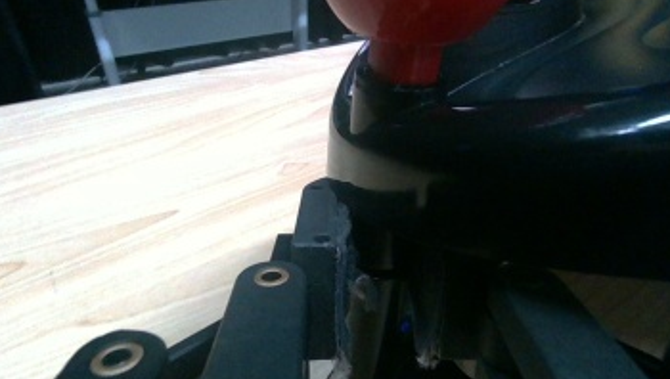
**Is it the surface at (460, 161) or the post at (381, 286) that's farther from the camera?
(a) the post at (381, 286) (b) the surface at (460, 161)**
a

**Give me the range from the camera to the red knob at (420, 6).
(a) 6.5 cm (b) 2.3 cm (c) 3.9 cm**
a

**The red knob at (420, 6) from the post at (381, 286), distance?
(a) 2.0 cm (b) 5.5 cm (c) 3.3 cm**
b

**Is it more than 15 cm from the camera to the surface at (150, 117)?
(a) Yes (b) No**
a

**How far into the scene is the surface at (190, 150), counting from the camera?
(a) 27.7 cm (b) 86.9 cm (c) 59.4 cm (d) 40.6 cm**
a

